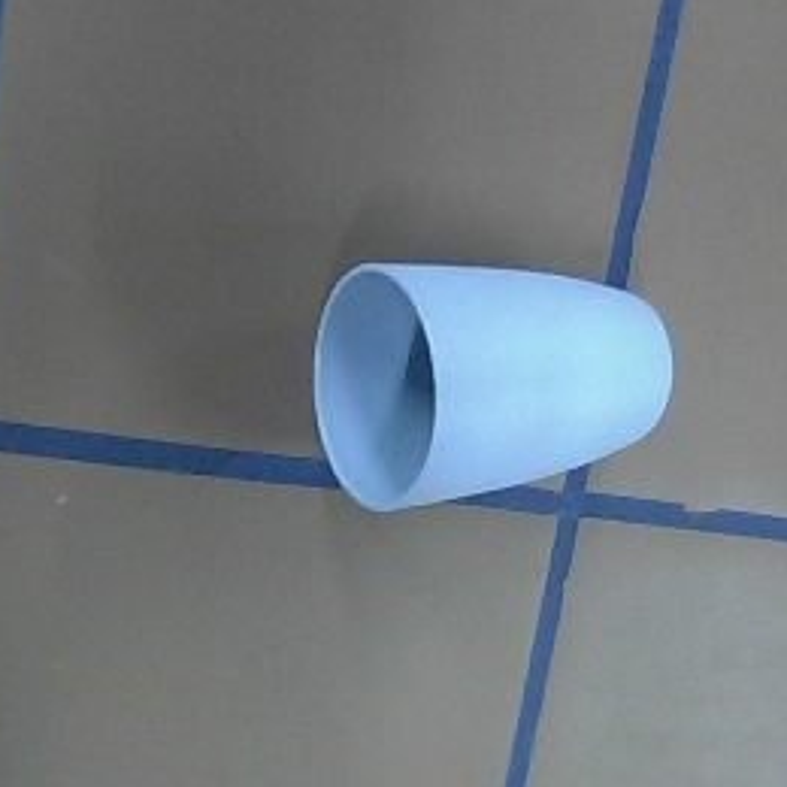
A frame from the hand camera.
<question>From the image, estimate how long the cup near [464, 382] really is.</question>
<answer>12.0 cm.</answer>
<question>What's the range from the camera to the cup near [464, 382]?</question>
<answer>42.8 cm.</answer>
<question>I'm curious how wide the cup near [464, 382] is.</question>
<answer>6.9 cm.</answer>
